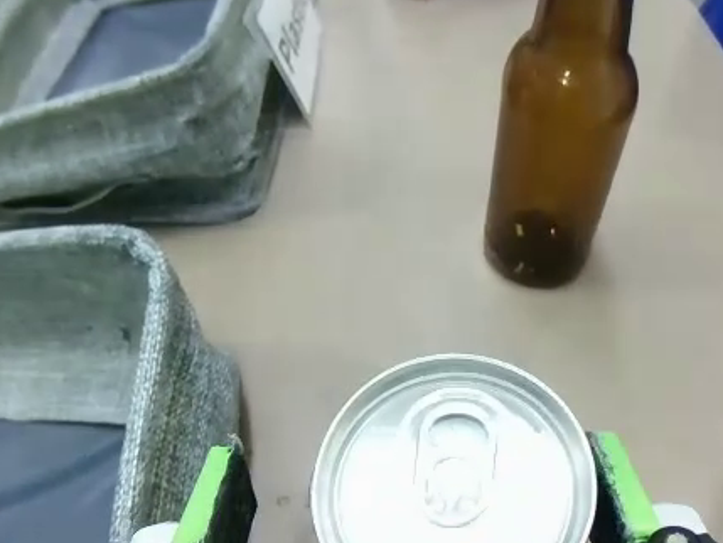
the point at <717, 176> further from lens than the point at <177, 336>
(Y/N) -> Y
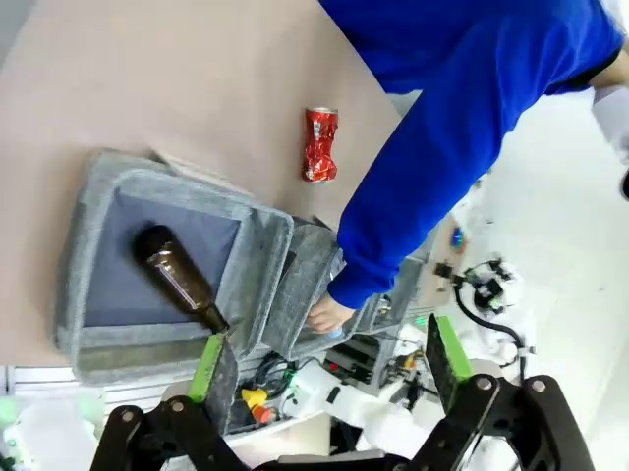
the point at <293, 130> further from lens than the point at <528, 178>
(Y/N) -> N
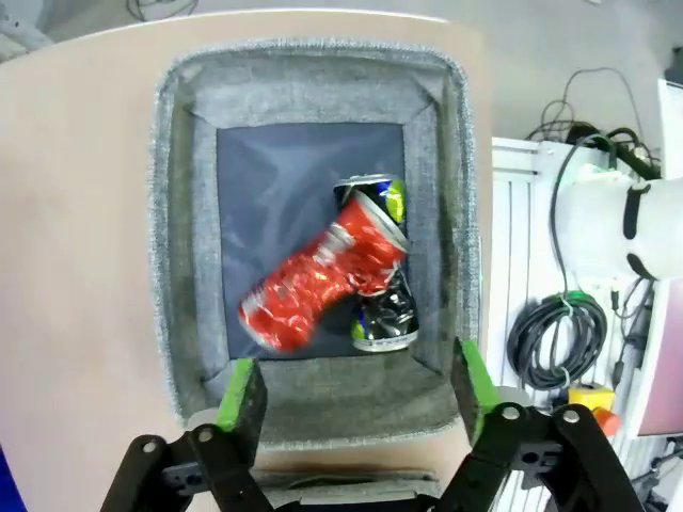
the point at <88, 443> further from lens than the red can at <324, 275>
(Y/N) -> Y
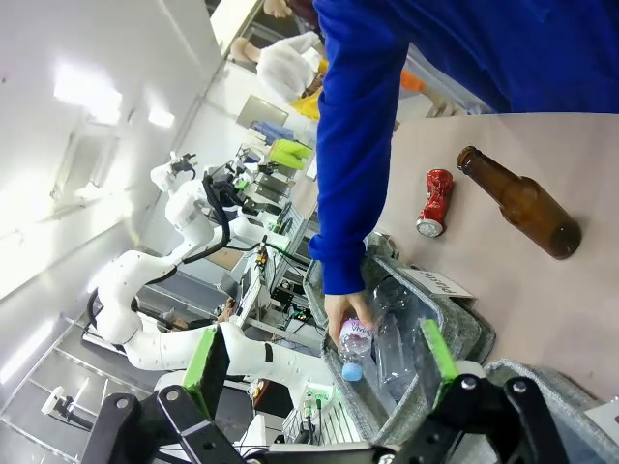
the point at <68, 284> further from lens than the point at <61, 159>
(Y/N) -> Y
